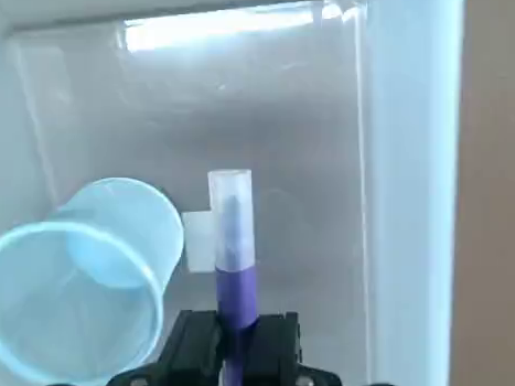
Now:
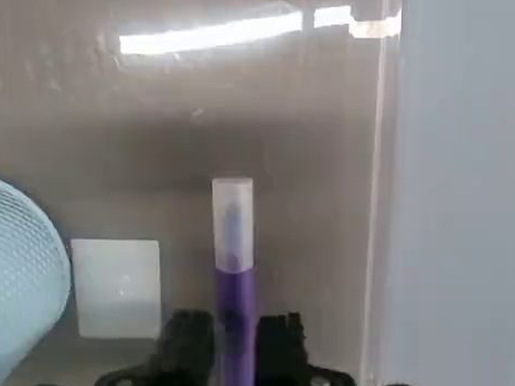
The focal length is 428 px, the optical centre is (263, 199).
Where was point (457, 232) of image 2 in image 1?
[418, 188]
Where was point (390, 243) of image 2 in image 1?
[376, 198]
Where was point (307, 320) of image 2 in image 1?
[328, 251]
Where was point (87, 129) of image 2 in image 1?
[187, 146]
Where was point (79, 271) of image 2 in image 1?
[187, 232]
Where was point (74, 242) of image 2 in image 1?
[183, 214]
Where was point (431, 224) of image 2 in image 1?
[401, 184]
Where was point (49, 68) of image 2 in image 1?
[163, 113]
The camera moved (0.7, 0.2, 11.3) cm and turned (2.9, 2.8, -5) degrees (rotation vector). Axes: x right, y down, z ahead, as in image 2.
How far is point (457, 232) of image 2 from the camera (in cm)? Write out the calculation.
Same point in image 1: (418, 188)
Lens distortion: small
Corrected for the turn = (418, 188) rotated by (-2.9, -2.8, 5) degrees = (394, 222)
Shift in x = 394 - 457 = -63 px
Pixels from centre = 394 - 263 = 131 px
Depth = (focal length * move right - pixels from centre * move ahead) / shift = (428 * 0.7 - 131 * 11.3) / (-63) = (299.6 - 1480.3) / (-63) = -1180.7 / (-63) = 18.7 cm
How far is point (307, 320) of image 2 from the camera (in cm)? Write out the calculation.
Same point in image 1: (328, 251)
Lens distortion: small
Corrected for the turn = (328, 251) rotated by (-2.9, -2.8, 5) degrees = (301, 277)
Shift in y = 277 - 320 = -43 px
Pixels from centre = 277 - 199 = 78 px
Depth = (focal length * move down - pixels from centre * move ahead) / shift = (428 * 0.2 - 78 * 11.3) / (-43) = (85.6 - 881.4) / (-43) = -795.8 / (-43) = 18.5 cm
